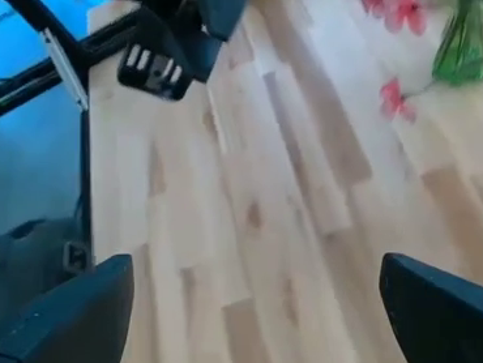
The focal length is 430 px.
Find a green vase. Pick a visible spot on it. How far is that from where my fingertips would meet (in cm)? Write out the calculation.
Where the fingertips would meet: pixel (265, 273), depth ≈ 10.9 cm
Green vase: pixel (460, 63), depth ≈ 47.8 cm
Forward = object depth - fingertip depth = 47.8 - 10.9 = 36.9 cm
Right of the fingertips ≈ 25.7 cm
Down from the fingertips ≈ -17.4 cm
Distance = √(forward² + right² + down²) = √(36.9² + 25.7² + (-17.4)²) = 48.2 cm
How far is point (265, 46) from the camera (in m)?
0.660
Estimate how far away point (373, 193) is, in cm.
48.7
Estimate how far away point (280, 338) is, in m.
0.460
